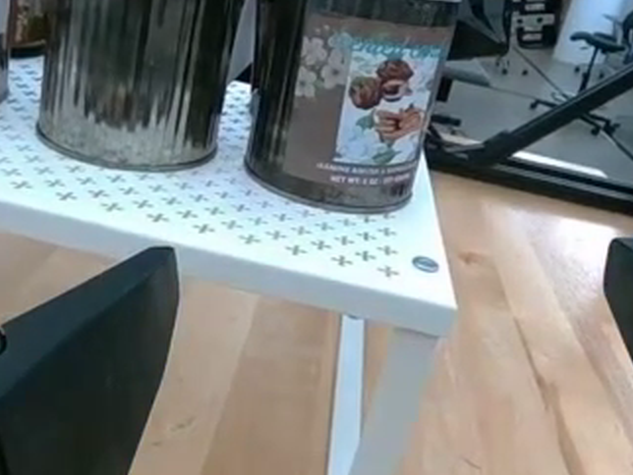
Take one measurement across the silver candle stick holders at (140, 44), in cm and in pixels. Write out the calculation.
True size ≈ 6.7 cm
Opposite edges: (50, 27), (228, 61)
Size in pixels = √((228 - 50)² + (61 - 27)²) = 181 px
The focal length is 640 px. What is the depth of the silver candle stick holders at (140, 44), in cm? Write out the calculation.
Depth = focal length × true size / size in pixels = 640 × 6.7 / 181 = 23.7 cm
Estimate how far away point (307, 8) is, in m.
0.230
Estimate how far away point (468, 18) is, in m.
0.549
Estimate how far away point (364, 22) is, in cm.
22.5
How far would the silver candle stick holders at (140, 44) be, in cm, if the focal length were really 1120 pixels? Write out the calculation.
Depth = focal length × true size / size in pixels = 1120 × 6.7 / 181 = 41.5 cm
